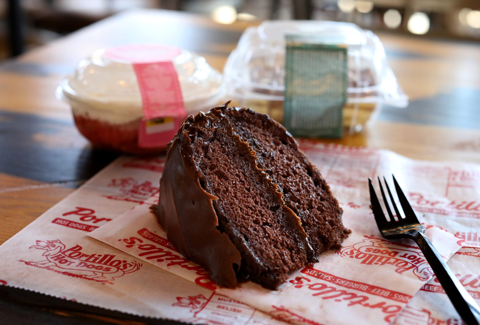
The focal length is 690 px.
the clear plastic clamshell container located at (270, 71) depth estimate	60 cm.
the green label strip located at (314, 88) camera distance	59 cm.
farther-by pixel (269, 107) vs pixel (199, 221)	18 cm.
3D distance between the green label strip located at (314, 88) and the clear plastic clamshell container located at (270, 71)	4 cm.
